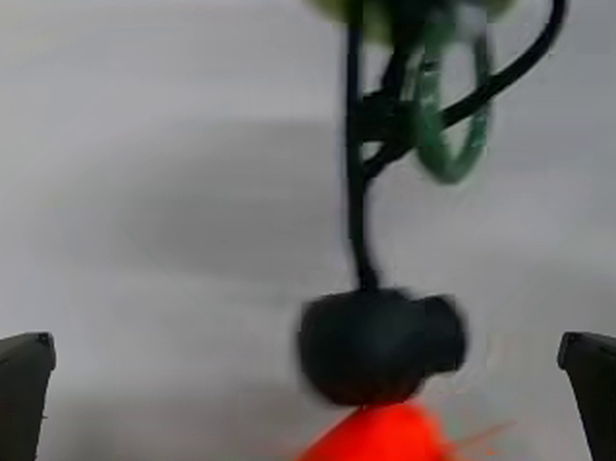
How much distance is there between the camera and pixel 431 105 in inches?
4.08

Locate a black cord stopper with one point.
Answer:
(379, 348)

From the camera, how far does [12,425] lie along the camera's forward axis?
8.2cm

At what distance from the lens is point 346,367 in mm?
96

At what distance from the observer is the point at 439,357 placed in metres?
0.10

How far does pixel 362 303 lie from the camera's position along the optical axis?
3.86 inches

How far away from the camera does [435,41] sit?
4.03 inches

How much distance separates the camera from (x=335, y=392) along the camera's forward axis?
0.322 feet
